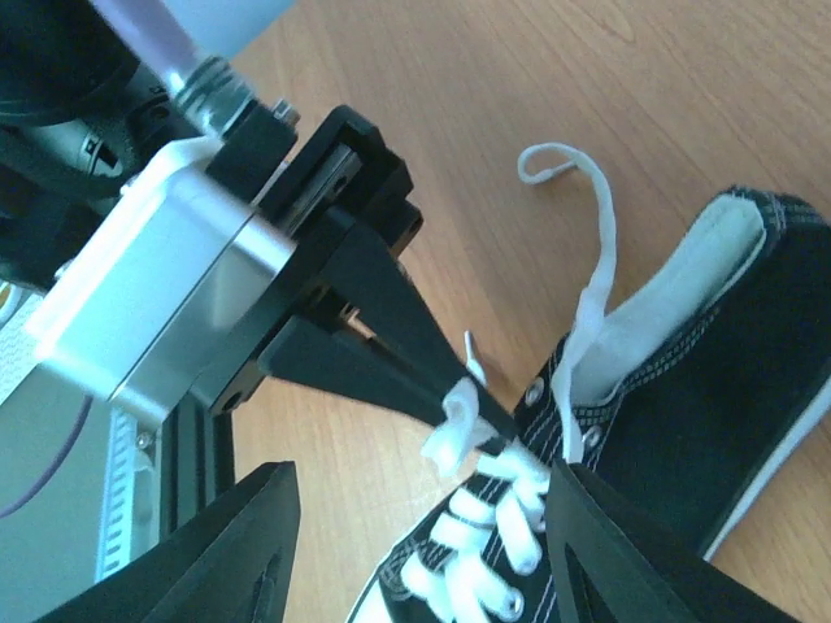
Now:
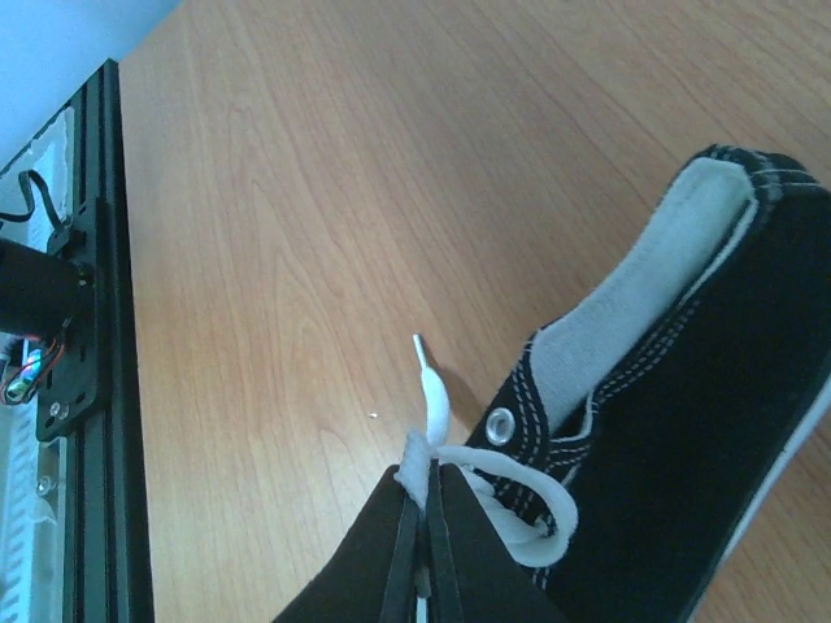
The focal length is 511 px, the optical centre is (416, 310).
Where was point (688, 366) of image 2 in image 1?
[708, 363]
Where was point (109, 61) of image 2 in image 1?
hidden
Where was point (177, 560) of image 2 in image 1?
hidden
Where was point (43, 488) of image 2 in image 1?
[143, 443]
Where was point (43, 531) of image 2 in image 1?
[142, 478]
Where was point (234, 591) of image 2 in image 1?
[308, 535]
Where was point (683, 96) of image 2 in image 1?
[728, 135]
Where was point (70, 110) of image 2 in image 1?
hidden
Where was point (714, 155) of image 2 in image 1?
[734, 193]
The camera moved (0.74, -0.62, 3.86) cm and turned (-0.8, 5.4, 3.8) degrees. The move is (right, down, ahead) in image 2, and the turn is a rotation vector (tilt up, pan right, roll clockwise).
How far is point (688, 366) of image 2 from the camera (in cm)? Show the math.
Same point in image 1: (708, 363)
Lens distortion: small
Without the rotation = (708, 363) rotated by (0.8, -5.4, -3.8) degrees = (649, 336)
Parallax in x = 649 − 688 = -39 px
Pixels from centre = 649 − 416 = 233 px
Depth = (focal length × move right − pixels from centre × move ahead) / parallax = (511 × 0.74 − 233 × 3.86) / (-39) = (378.14 − 899.38) / (-39) = -521.24 / (-39) = 13.4 cm
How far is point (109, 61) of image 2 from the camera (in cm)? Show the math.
Same point in image 1: hidden, so can't triangulate
Estimated depth ≈ 53.3 cm
